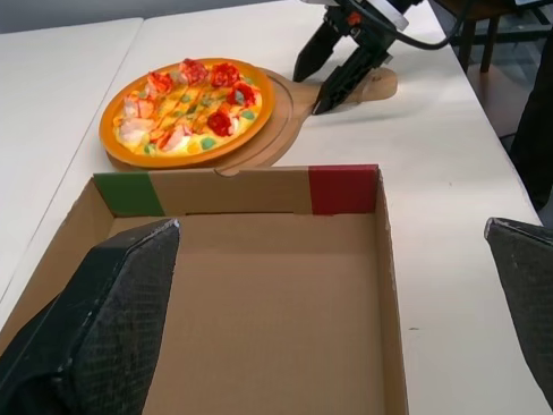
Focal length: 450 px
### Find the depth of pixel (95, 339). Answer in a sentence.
The depth of pixel (95, 339) is 0.063 m.

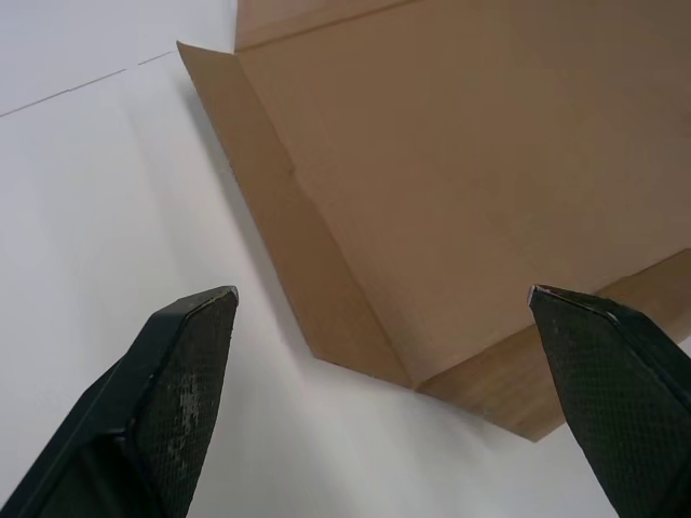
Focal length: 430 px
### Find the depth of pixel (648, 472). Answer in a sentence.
The depth of pixel (648, 472) is 0.063 m.

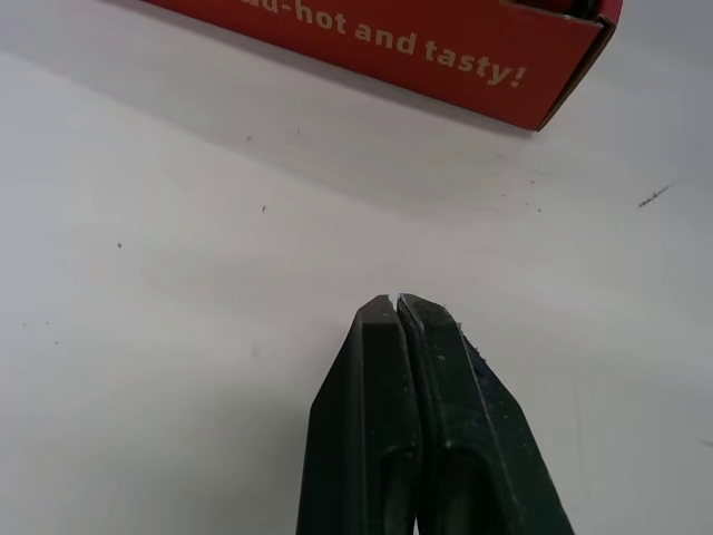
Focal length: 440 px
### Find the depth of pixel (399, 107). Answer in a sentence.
The depth of pixel (399, 107) is 0.169 m.

